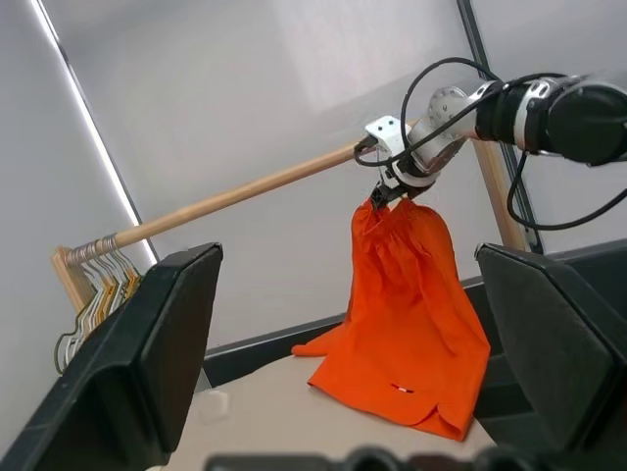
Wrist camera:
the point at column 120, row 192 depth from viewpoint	136 centimeters
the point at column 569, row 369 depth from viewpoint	7 centimeters
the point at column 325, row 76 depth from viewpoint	115 centimeters
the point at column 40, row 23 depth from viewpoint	125 centimeters
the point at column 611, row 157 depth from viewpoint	30 centimeters
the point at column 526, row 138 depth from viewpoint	35 centimeters
